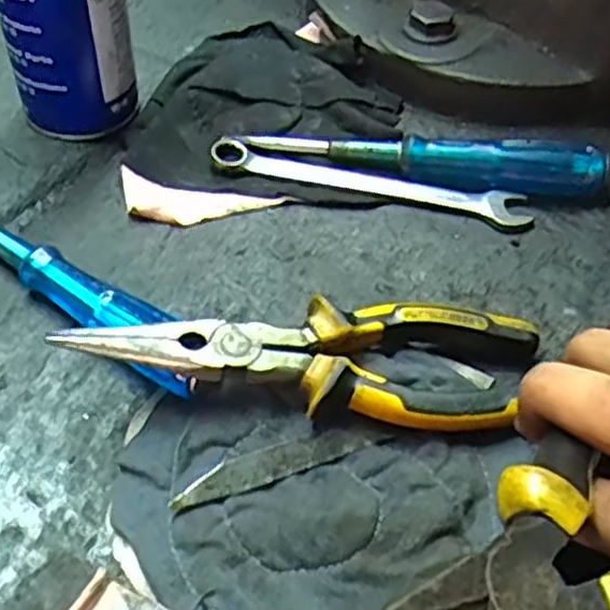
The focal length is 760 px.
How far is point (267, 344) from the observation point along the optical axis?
30.0 centimetres

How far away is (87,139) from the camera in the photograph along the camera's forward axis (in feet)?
1.37

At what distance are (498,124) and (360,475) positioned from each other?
239 millimetres

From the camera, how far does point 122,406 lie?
320mm

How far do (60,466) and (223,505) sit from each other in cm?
6.9

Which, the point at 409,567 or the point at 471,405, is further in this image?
the point at 471,405

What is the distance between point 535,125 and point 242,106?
16.9 cm

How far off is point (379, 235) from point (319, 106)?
0.09m

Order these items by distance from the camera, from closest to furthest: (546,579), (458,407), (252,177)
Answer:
(546,579) → (458,407) → (252,177)

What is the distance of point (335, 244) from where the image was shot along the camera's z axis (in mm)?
378

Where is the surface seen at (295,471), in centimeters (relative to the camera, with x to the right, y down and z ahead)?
(-0.4, 6.4, 29.5)

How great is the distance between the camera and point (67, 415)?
31.6cm

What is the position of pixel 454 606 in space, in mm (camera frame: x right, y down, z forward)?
(33, 67, 172)

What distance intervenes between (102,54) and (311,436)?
22.5cm

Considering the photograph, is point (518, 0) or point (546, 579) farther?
point (518, 0)

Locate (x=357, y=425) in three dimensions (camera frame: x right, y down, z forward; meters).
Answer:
(0.021, 0.048, 0.303)

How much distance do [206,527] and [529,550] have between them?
5.11 inches

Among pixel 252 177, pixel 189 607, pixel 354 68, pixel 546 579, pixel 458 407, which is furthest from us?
pixel 354 68

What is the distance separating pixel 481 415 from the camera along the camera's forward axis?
297 millimetres

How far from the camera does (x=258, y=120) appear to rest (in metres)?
0.42

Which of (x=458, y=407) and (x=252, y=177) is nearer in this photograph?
(x=458, y=407)

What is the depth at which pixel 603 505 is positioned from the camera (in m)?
0.21

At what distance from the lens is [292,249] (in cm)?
37.6
